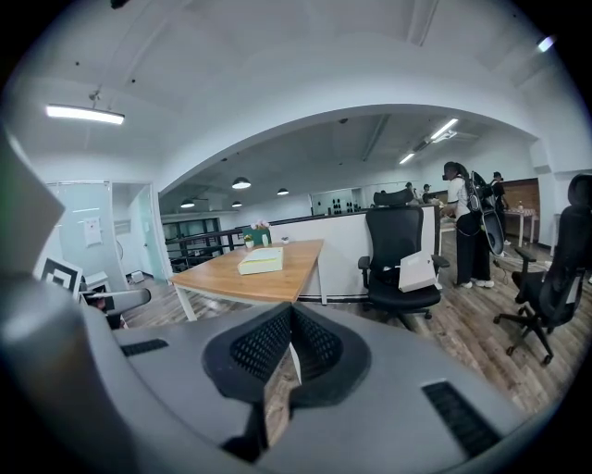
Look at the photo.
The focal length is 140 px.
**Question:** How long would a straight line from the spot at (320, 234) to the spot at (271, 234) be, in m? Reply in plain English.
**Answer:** It comes to 0.55 m.

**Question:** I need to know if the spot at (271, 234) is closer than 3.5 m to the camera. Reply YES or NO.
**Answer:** YES

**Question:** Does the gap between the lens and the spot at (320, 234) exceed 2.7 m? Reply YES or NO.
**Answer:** NO

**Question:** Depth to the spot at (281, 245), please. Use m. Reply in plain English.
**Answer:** The camera is 1.38 m from the spot at (281, 245).

